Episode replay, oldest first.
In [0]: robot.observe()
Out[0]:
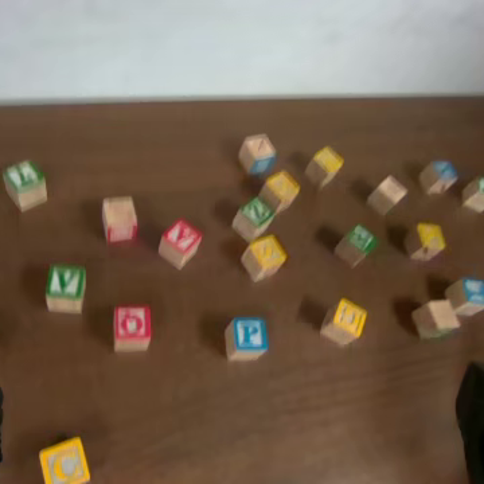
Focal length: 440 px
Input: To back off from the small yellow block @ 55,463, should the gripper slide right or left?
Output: Right.
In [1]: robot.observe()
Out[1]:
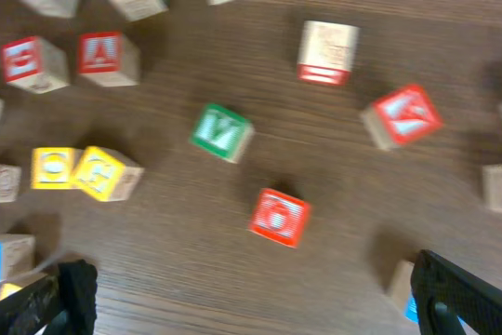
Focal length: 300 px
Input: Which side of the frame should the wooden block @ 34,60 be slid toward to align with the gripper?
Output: Right.
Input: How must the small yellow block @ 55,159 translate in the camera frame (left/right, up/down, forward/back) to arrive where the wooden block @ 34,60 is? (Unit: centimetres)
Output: 2.2 centimeters left; 7.6 centimeters up; 0.9 centimeters forward.
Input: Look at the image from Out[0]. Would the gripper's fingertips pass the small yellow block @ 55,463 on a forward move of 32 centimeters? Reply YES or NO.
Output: YES.
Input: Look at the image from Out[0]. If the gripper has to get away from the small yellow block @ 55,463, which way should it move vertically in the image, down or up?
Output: Up.
